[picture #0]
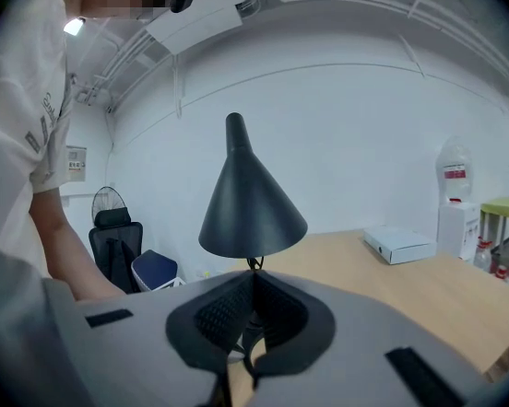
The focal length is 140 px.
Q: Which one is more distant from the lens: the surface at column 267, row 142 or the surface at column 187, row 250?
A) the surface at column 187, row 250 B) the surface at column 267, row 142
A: A)
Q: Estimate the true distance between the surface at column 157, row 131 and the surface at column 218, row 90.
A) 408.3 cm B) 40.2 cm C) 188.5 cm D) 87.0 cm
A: D)
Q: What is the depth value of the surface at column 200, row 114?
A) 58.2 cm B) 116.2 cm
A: B)
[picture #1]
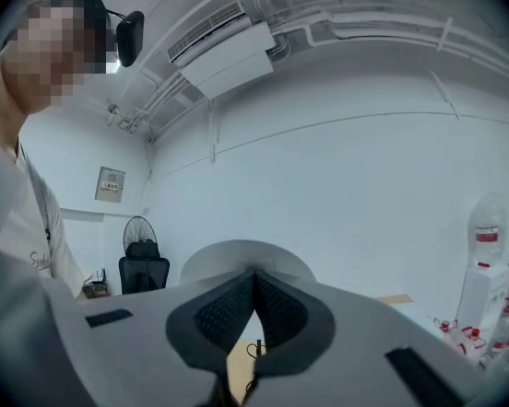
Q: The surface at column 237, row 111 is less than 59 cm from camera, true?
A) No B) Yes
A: A)
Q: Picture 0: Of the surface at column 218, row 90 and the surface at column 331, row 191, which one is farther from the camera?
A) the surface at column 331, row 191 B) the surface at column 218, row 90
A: B)
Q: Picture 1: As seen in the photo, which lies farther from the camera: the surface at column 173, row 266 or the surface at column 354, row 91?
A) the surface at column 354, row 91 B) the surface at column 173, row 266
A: B)
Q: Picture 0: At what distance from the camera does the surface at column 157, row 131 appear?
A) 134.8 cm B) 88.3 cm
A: A)
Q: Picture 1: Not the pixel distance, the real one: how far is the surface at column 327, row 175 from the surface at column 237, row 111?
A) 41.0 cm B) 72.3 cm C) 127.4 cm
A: C)
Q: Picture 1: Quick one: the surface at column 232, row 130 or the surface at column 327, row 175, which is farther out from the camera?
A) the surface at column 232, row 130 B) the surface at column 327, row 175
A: A)
